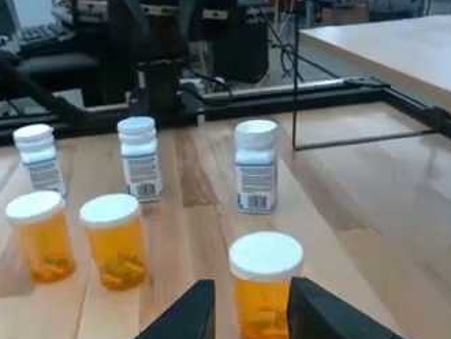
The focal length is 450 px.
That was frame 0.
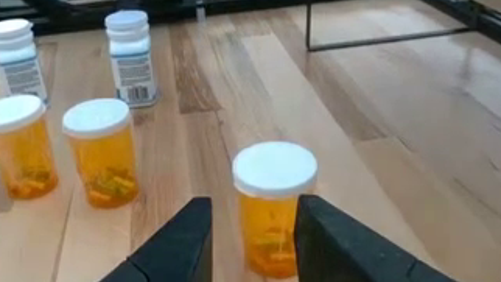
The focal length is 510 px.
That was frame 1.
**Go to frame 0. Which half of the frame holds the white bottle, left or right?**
Left.

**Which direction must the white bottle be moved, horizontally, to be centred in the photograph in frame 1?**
Right.

